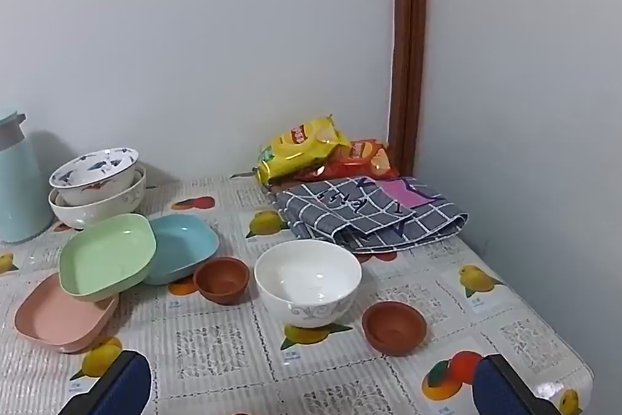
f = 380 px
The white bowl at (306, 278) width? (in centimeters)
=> 11.7 centimeters
